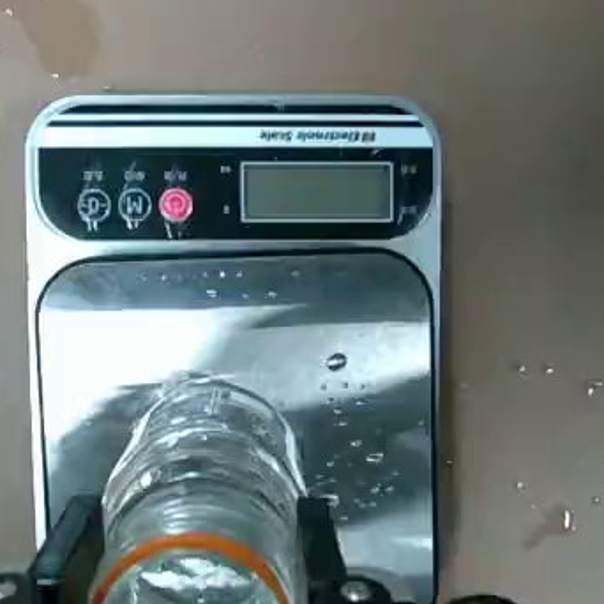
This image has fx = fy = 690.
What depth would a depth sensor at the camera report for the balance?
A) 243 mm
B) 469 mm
A) 243 mm
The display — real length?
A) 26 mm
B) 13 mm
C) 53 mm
C) 53 mm
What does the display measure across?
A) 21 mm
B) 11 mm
A) 21 mm
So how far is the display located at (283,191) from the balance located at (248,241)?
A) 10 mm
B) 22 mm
B) 22 mm
